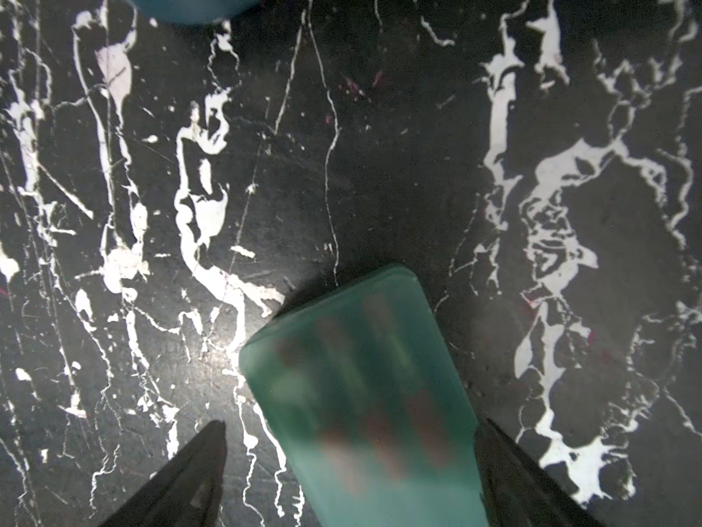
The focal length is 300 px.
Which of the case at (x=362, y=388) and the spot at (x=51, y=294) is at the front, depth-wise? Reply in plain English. Depth-wise, of the case at (x=362, y=388) and the spot at (x=51, y=294), the nearer is the case at (x=362, y=388).
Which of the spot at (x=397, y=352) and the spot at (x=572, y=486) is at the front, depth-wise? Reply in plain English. Depth-wise, of the spot at (x=397, y=352) and the spot at (x=572, y=486), the nearer is the spot at (x=397, y=352).
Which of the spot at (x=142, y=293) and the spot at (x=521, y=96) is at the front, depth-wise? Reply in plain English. Depth-wise, of the spot at (x=142, y=293) and the spot at (x=521, y=96), the nearer is the spot at (x=521, y=96).
